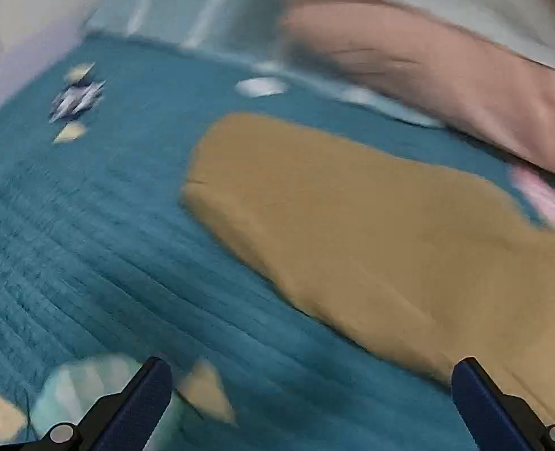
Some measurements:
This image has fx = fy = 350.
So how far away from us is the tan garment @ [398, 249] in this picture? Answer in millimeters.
195 mm
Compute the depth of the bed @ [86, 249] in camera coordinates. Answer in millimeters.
194 mm
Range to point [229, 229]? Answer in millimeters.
199 mm
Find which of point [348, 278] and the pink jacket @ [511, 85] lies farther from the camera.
The pink jacket @ [511, 85]
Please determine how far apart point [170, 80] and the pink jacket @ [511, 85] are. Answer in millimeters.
312 mm
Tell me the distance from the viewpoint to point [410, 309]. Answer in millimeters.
171 mm
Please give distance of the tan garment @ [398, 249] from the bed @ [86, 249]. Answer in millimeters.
190 mm
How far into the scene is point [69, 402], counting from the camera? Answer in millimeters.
137 mm
